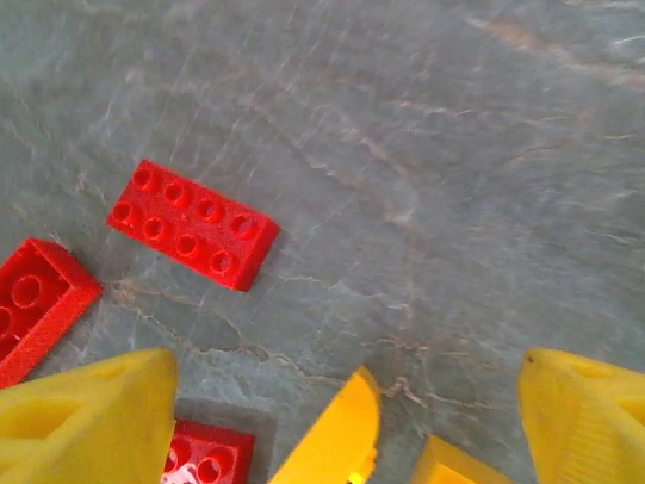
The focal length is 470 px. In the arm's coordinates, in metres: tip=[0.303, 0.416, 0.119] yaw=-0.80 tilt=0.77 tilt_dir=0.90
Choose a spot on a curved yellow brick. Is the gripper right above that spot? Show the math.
Curved yellow brick: at (336, 438)
Going straight down, the gripper lands at: (378, 356)
Offset right in the image: about -0.012 m
Offset up in the image: about -0.024 m
Image right, in the arm's axes = (cos(yaw), sin(yaw)) = (cos(-0.80), sin(-0.80)) = (0.697, -0.717)
Image up, in the arm's axes = (-sin(yaw), cos(yaw)) = (0.717, 0.697)
Move = offset right * image right + offset up * image up = -0.012 * (0.697, -0.717) + (-0.024) * (0.717, 0.697) = (-0.026, -0.008) m
Goal = tip + move = (0.303, 0.416) + (-0.026, -0.008) = (0.277, 0.408) m
Length of the move = sqrt((-0.026)^2 + (-0.008)^2) = 0.027 m
Lined up (within 0.02 m)? 0.027 >= 0.02, so no
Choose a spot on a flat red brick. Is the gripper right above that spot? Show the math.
Flat red brick: at (193, 223)
Going straight down, the gripper lands at: (378, 356)
Offset right in the image: about -0.071 m
Offset up in the image: about 0.051 m
Image right, in the arm's axes = (cos(yaw), sin(yaw)) = (cos(-0.80), sin(-0.80)) = (0.697, -0.717)
Image up, in the arm's axes = (-sin(yaw), cos(yaw)) = (0.717, 0.697)
Move = offset right * image right + offset up * image up = -0.071 * (0.697, -0.717) + 0.051 * (0.717, 0.697) = (-0.013, 0.086) m
Goal = tip + move = (0.303, 0.416) + (-0.013, 0.086) = (0.290, 0.502) m
Length of the move = sqrt((-0.013)^2 + 0.086^2) = 0.087 m
Lined up (within 0.02 m)? 0.087 >= 0.02, so no
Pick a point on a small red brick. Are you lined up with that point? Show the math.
Small red brick: at (205, 455)
Going straight down, the gripper lands at: (378, 356)
Offset right in the image: about -0.060 m
Offset up in the image: about -0.033 m
Image right, in the arm's axes = (cos(yaw), sin(yaw)) = (cos(-0.80), sin(-0.80)) = (0.697, -0.717)
Image up, in the arm's axes = (-sin(yaw), cos(yaw)) = (0.717, 0.697)
Move = offset right * image right + offset up * image up = -0.060 * (0.697, -0.717) + (-0.033) * (0.717, 0.697) = (-0.065, 0.020) m
Goal = tip + move = (0.303, 0.416) + (-0.065, 0.020) = (0.238, 0.436) m
Length of the move = sqrt((-0.065)^2 + 0.020^2) = 0.068 m
Lined up (within 0.02 m)? 0.068 >= 0.02, so no
